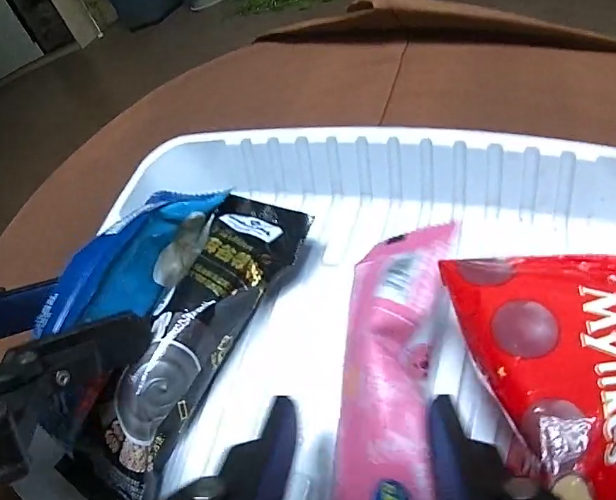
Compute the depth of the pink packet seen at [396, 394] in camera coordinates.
125 mm
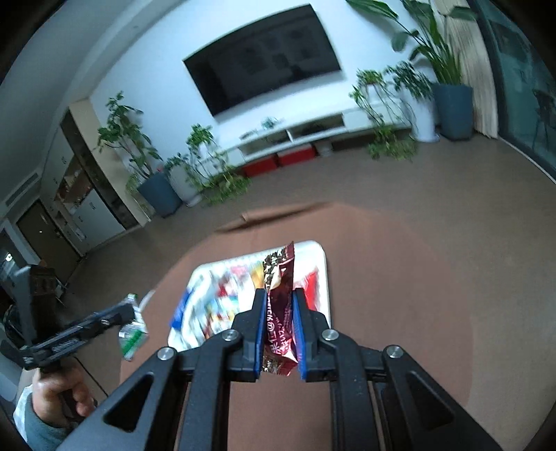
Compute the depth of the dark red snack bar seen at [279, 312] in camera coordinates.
105 mm
